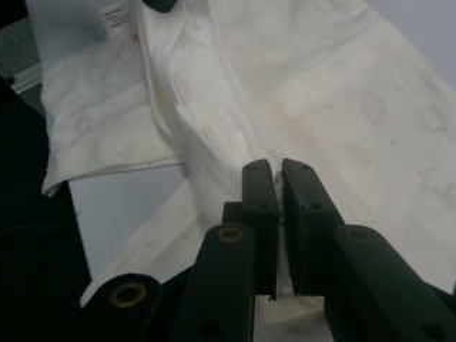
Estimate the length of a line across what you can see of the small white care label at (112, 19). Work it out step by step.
Actual size ≈ 2.0 cm
Edges: (104, 22), (126, 15)
Size in the image = √((126 - 104)² + (22 - 15)²) = 23 px
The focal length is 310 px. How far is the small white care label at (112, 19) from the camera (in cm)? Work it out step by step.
Depth = focal length · actual size / size in the image = 310 · 2.0 / 23 = 27.0 cm
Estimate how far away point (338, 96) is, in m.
0.19
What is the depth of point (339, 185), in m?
0.17
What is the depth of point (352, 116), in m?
0.19
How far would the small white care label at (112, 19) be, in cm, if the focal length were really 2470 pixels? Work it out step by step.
Depth = focal length · actual size / size in the image = 2470 · 2.0 / 23 = 214.8 cm
